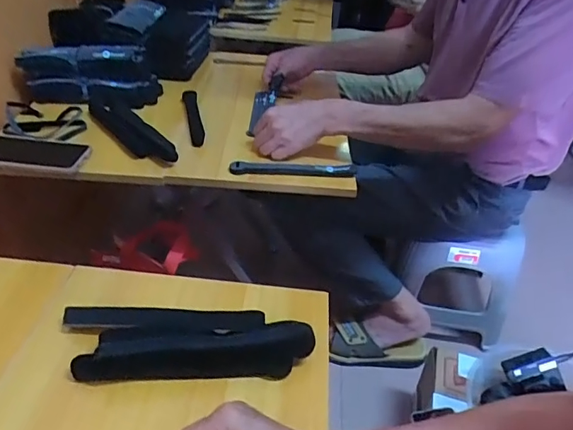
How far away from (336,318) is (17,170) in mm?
702

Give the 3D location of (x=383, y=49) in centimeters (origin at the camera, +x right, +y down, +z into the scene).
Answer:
(19.8, -34.0, 93.6)

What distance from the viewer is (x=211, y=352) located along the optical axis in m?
0.42

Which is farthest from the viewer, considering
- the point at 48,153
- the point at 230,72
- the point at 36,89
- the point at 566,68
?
the point at 230,72

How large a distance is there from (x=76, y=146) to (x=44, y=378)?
43.0 cm

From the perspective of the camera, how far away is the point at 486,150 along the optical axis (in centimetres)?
81.2

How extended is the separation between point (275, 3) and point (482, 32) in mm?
970

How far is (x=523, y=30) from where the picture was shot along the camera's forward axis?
666 millimetres

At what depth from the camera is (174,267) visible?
2.773 feet

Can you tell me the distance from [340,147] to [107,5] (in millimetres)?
641

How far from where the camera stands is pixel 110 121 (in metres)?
0.81

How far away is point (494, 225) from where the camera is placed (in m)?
0.91

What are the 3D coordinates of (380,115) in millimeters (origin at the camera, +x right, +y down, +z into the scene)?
(151, -159, 731)

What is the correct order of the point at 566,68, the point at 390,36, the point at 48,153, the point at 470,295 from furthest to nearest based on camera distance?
the point at 470,295 → the point at 390,36 → the point at 48,153 → the point at 566,68

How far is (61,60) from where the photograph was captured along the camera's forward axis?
838 millimetres

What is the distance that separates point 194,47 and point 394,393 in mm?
873

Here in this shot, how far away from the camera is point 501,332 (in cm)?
108.4

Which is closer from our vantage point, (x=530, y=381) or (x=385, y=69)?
(x=530, y=381)

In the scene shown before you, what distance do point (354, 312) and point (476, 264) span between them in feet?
0.93

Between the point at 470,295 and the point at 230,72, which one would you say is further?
the point at 470,295

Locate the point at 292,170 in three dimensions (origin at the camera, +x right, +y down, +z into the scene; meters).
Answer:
(0.010, -0.071, 0.730)

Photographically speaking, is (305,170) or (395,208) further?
(395,208)

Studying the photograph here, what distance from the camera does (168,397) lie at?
417 millimetres
